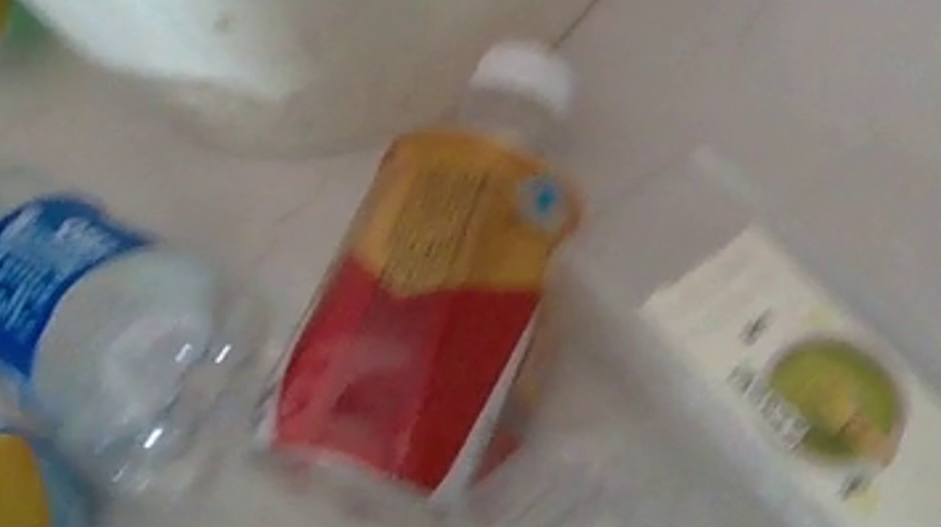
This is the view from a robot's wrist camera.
To reach the white cap located at [526, 67] starting at the plastic bottle located at [83, 316], which would be the wrong way to move in the image, left or right? left
After turning the picture upside down, would the plastic bottle located at [83, 316] end up nearer the bottom edge than the white cap located at [526, 67]? no
Should I advise someone starting from the white cap located at [526, 67] to search to the left in the image for the plastic bottle located at [83, 316]? yes
